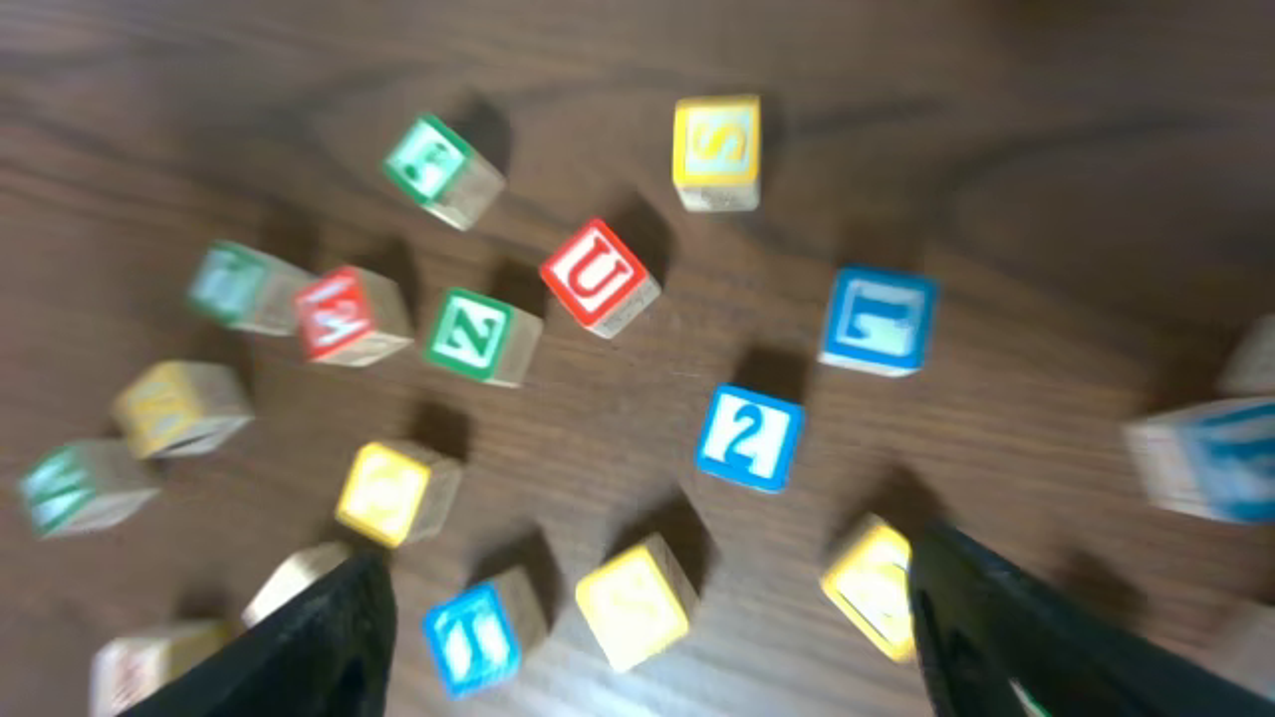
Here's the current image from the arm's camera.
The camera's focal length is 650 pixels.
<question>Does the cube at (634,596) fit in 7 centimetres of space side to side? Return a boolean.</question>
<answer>true</answer>
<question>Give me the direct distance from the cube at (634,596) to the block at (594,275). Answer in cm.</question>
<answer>11.2 centimetres</answer>
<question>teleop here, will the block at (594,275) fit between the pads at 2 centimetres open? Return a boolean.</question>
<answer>false</answer>
